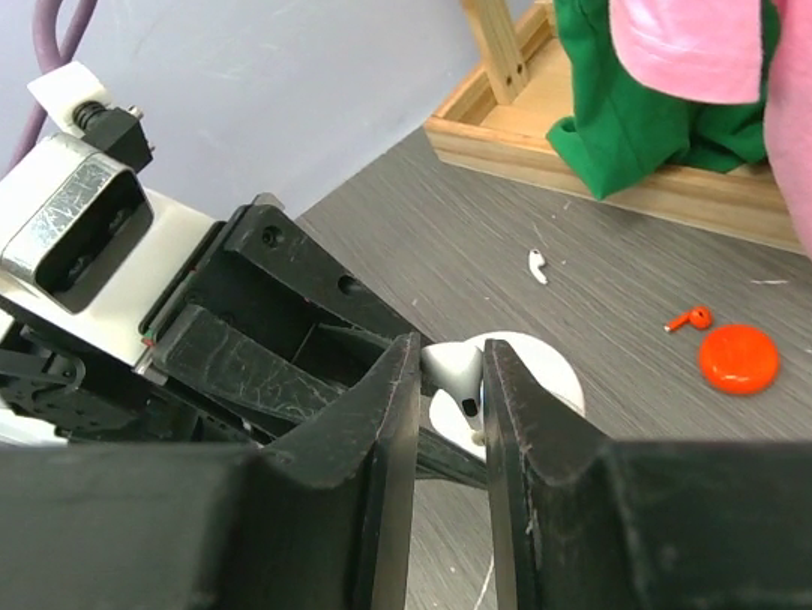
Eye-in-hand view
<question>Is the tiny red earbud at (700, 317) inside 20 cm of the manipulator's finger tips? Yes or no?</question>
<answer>No.</answer>
